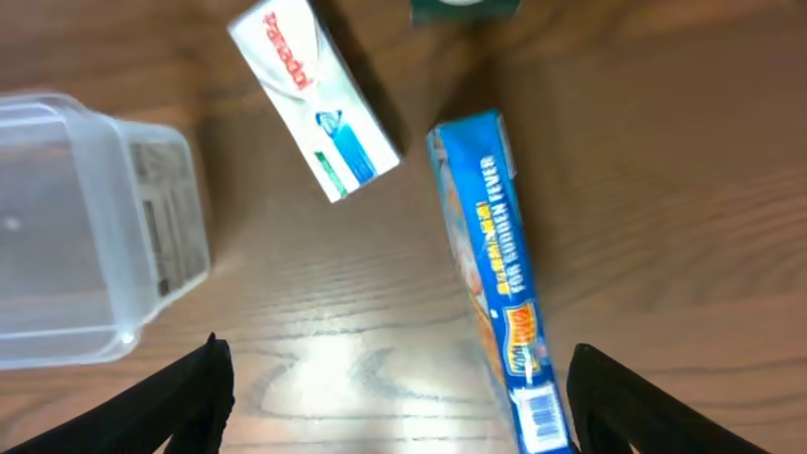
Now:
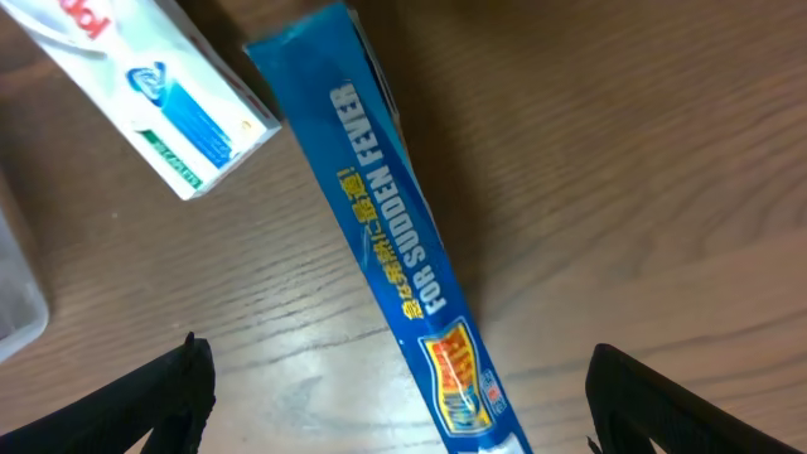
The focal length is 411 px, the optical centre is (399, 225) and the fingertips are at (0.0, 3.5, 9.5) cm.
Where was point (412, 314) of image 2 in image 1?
[503, 291]
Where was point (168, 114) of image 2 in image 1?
[337, 143]
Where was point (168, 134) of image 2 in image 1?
[333, 156]
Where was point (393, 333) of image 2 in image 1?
[483, 305]
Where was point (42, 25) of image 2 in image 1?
[268, 77]
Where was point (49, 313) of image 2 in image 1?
[210, 267]
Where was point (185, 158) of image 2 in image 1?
[340, 174]
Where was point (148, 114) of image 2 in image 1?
[323, 141]
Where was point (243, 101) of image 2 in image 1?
[388, 143]
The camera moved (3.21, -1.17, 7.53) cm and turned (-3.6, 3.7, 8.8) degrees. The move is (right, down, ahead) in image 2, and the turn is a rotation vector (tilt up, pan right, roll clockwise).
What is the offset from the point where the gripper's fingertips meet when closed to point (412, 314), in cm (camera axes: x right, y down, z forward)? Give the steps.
Match in image 1: (503, 291)
Lens distortion: small
Corrected for the turn = (503, 291) rotated by (3.6, -3.7, -8.8) degrees = (481, 250)
Disparity in x = 481 - 412 = 69 px
Pixels from centre = 481 - 399 = 82 px
Depth = (focal length · move right - pixels from centre · move ahead) / disparity = (411 · 3.21 - 82 · 7.53) / 69 = (1319.31 - 617.46) / 69 = 701.85 / 69 = 10.2 cm
Right of the camera = (x - centre x) · depth / focal length = (412 - 399) · 10.2 / 411 = 0.3 cm
Down from the camera = (y - centre y) · depth / focal length = (314 - 225) · 10.2 / 411 = 2.2 cm
From the fingertips = (right, down, depth) - fingertips = (0.3, 2.2, 10.2) - (0.0, 3.5, 9.5) = (0.3, -1.3, 0.7) cm
Between the fingers? maybe
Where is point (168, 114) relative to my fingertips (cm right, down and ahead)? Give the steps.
Match in image 1: (337, 143)
Lens distortion: small
Corrected for the turn = (337, 143) rotated by (3.6, -3.7, -8.8) degrees = (294, 127)
Disparity in x = 294 - 168 = 126 px
Pixels from centre = 294 - 399 = -105 px
Depth = (focal length · move right - pixels from centre · move ahead) / disparity = (411 · 3.21 - (-105) · 7.53) / 126 = (1319.31 - (-790.65)) / 126 = 2109.96 / 126 = 16.7 cm
Right of the camera = (x - centre x) · depth / focal length = (168 - 399) · 16.7 / 411 = -9.4 cm
Down from the camera = (y - centre y) · depth / focal length = (114 - 225) · 16.7 / 411 = -4.5 cm
From the fingertips = (right, down, depth) - fingertips = (-9.4, -4.5, 16.7) - (0.0, 3.5, 9.5) = (-9.4, -8.0, 7.2) cm
Between the fingers? no
